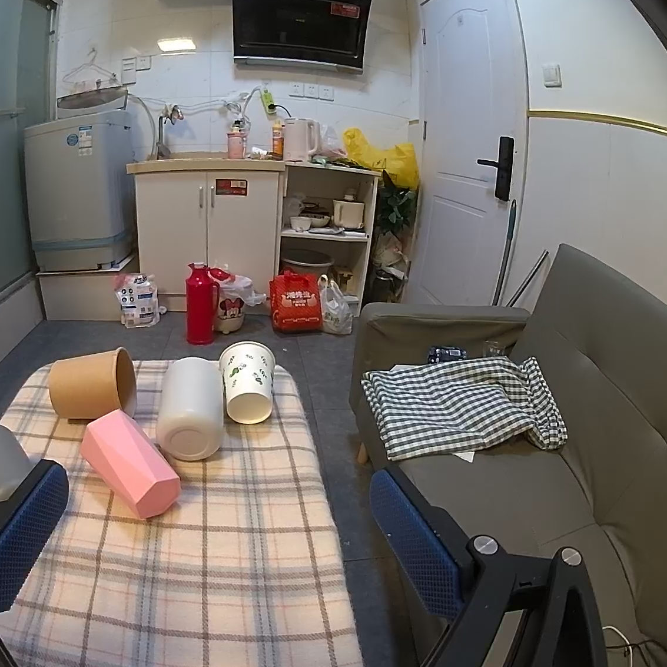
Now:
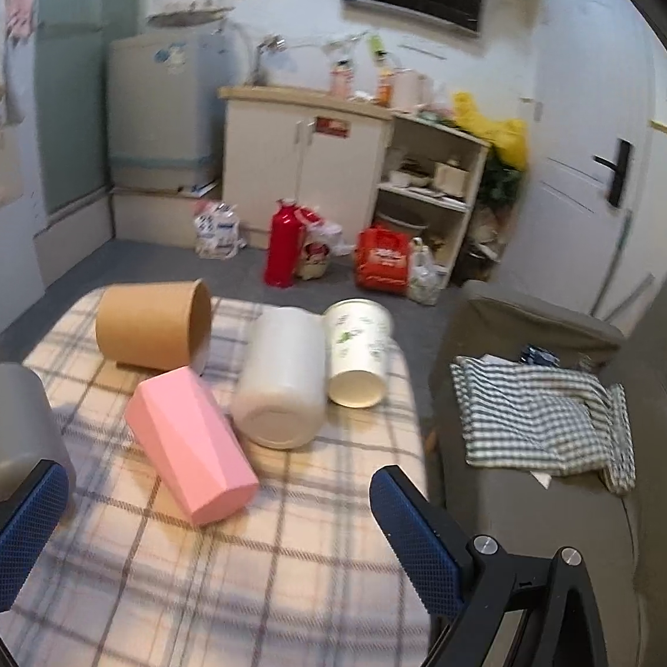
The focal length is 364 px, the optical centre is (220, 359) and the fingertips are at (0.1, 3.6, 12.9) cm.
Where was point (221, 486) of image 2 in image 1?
[152, 481]
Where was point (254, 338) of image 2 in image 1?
[166, 384]
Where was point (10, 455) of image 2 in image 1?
[2, 484]
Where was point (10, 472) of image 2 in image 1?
[4, 492]
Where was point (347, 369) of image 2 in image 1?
[237, 394]
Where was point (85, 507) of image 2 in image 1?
[62, 522]
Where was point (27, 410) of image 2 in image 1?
[9, 452]
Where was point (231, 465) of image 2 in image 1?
[158, 469]
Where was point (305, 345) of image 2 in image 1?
[203, 381]
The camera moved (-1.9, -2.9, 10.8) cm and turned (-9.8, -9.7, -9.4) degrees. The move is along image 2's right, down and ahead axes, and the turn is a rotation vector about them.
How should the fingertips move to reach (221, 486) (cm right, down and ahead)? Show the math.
In image 1: (152, 481)
Lens distortion: small
Corrected for the turn = (152, 481) rotated by (9.8, 9.7, 9.4) degrees = (203, 406)
Shift in y = 406 − 486 = -80 px
Pixels from centre = 406 − 359 = 47 px
Depth = (focal length × move down − pixels from centre × move ahead) ÷ shift = (364 × (-2.9) − 47 × 10.8) ÷ (-80) = (-1055.6 − 507.6) ÷ (-80) = -1563.2 ÷ (-80) = 19.5 cm
Right of the camera ≈ 0.1 cm
Down from the camera ≈ 7.1 cm
From the fingertips = (right, down, depth) − fingertips = (0.1, 7.1, 19.5) − (0.1, 3.6, 12.9) = (0.0, 3.5, 6.6) cm
If I closed now, would that point be between the fingertips? no
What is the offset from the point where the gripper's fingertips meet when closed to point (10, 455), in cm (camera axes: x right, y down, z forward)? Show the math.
In image 1: (2, 484)
Lens distortion: too large to triangulate
Depth ≈ 19.2 cm
Right of the camera ≈ -13.0 cm
Down from the camera ≈ 5.9 cm
From the fingertips = (right, down, depth) − fingertips = (-13.0, 5.9, 19.2) − (0.1, 3.6, 12.9) = (-13.1, 2.3, 6.3) cm
If I closed now, would that point be between the fingertips? no
